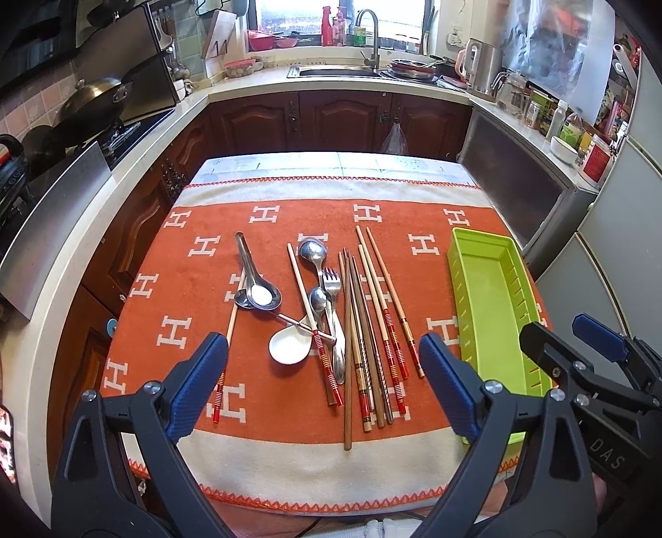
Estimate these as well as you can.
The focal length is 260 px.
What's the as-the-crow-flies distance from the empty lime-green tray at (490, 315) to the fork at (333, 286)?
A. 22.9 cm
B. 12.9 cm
A
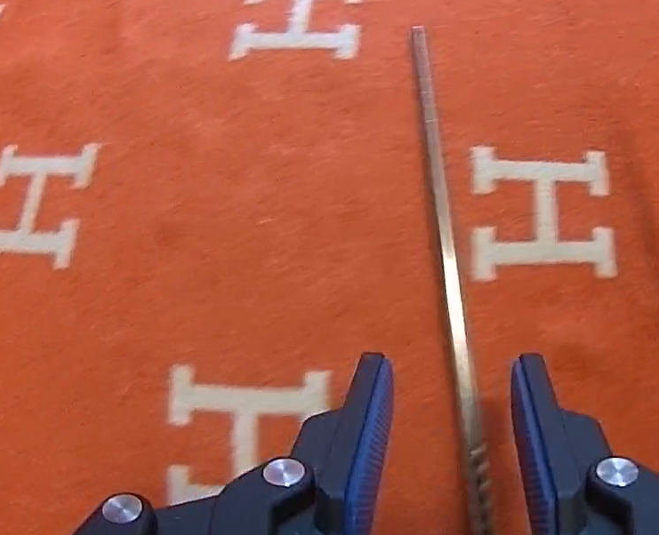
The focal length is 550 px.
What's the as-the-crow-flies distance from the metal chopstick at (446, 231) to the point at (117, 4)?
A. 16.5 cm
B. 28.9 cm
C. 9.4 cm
A
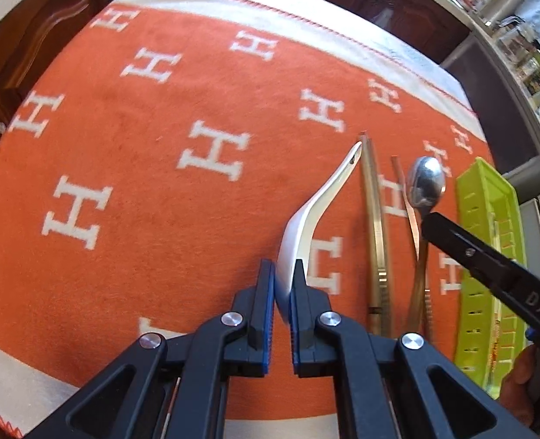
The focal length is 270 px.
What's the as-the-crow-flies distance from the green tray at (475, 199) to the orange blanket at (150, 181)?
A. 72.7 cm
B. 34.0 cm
B
